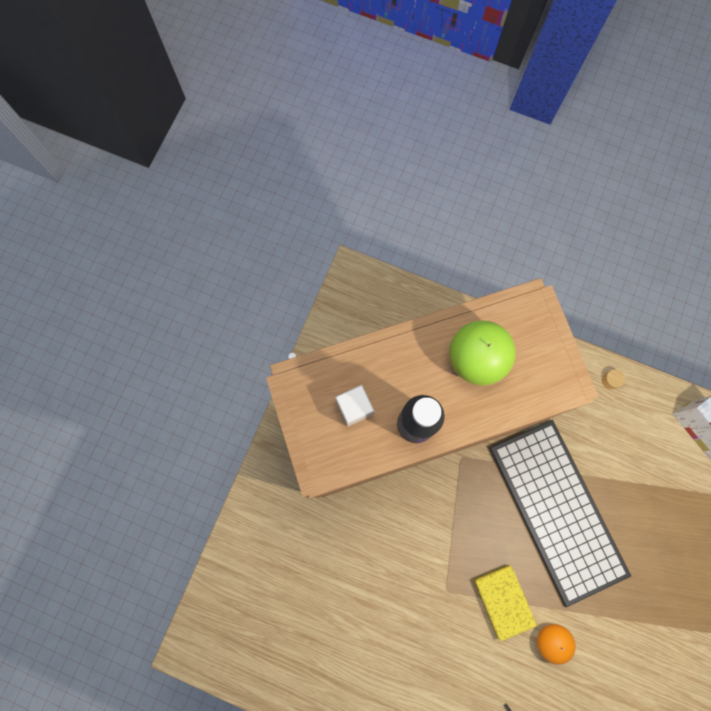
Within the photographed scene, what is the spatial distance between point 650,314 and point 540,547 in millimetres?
1170

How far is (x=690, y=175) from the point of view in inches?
83.26

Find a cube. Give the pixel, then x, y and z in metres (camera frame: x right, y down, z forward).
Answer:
[355,405], at (0.000, 0.062, 0.783)

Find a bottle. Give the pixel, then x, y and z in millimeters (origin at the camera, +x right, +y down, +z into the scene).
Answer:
[420,419], at (71, 69, 693)

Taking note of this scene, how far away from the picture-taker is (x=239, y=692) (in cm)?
108.7

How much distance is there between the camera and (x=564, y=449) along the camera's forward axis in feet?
3.81

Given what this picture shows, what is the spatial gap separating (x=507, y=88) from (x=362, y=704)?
1.93 metres

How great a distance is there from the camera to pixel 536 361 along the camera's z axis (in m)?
0.83

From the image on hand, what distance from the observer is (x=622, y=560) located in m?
1.12

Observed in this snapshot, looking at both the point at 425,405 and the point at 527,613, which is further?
the point at 527,613

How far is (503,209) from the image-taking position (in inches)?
82.10

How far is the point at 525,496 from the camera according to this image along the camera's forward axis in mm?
1144

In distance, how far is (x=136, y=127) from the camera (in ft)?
6.36

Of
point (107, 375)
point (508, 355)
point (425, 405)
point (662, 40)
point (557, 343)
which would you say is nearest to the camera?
point (425, 405)

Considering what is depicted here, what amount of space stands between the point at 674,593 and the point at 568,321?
1.03m

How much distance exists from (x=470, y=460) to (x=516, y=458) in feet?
0.27

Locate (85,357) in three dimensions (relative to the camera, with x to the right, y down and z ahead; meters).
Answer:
(-0.834, 0.008, 1.971)

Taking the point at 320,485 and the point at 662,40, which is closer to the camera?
the point at 320,485

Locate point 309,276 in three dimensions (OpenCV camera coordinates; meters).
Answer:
(-0.146, -0.253, 2.032)
